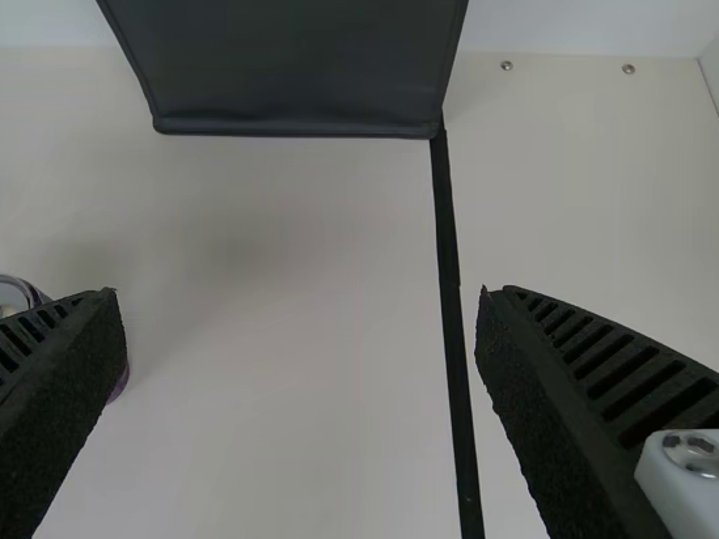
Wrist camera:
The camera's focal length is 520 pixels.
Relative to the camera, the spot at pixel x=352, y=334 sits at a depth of 45.0 cm.
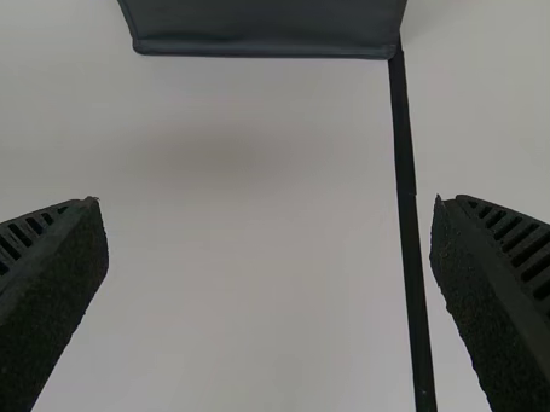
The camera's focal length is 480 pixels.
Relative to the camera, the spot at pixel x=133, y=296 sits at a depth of 44.0 cm.
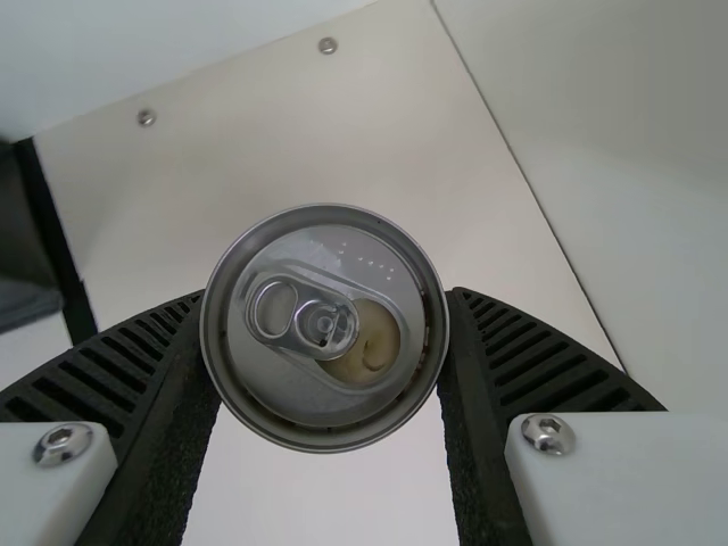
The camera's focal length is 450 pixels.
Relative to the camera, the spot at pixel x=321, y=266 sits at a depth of 10.0 cm.
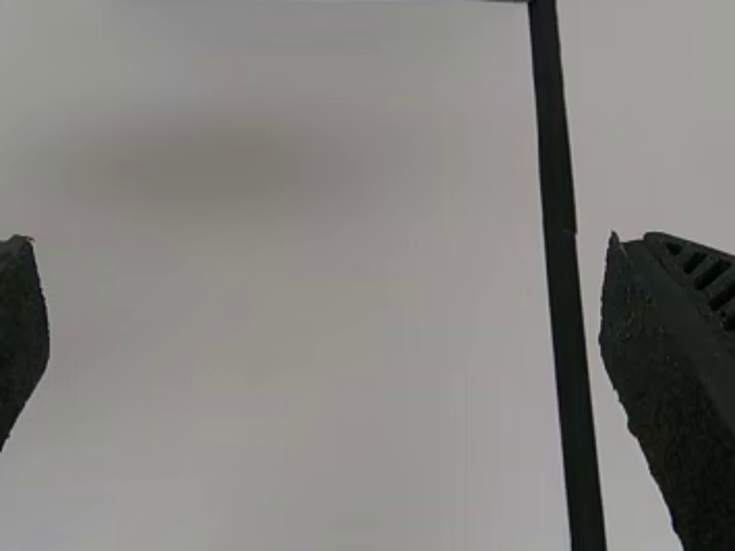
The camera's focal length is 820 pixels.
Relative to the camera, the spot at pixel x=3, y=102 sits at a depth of 50.0 cm.
